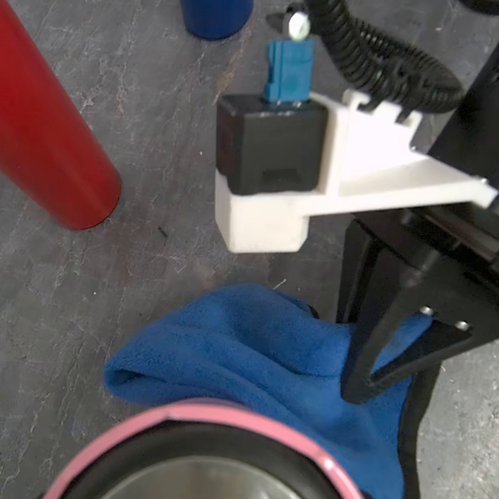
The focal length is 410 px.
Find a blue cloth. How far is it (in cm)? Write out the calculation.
Pixel: (251, 347)
Endpoints: (151, 324), (398, 431)
Apparent size = sqrt((398 - 151)**2 + (431 - 324)**2) = 269 px
Real size ~ 13.3 cm
Depth = focal length * real size / apparent size = 410 * 13.3 / 269 = 20.3 cm
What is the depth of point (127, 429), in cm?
7.5
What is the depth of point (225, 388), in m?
0.19
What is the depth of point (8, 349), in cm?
32.2
